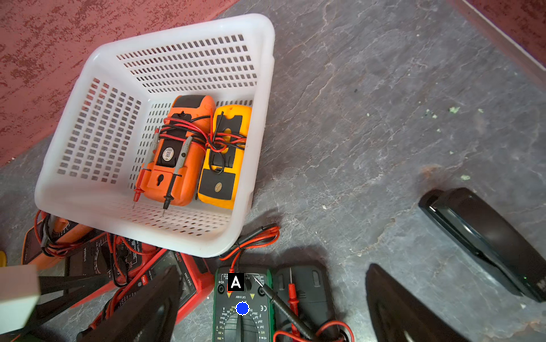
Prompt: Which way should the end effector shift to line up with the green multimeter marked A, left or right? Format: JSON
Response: {"estimate": "left"}

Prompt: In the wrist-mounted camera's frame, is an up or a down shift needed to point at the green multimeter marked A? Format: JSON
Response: {"estimate": "down"}

